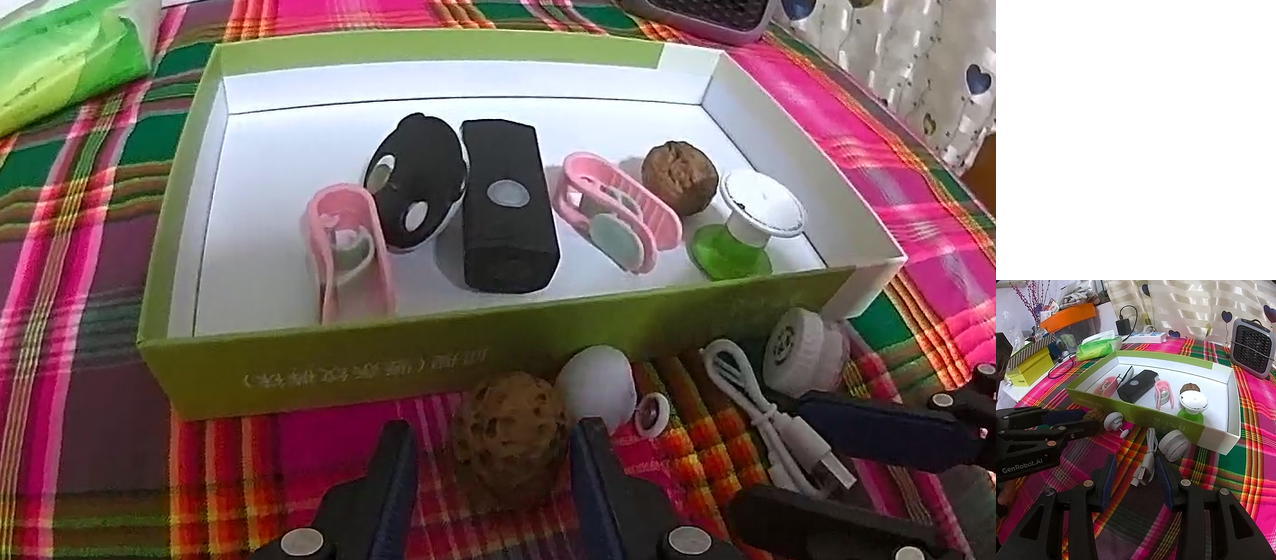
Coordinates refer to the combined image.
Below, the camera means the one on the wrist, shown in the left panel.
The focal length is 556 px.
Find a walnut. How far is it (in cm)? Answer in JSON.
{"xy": [509, 442], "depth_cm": 11.7}
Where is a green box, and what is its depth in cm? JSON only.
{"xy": [402, 366], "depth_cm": 13.0}
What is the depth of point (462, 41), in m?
0.219
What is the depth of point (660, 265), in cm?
18.9
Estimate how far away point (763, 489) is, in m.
0.116
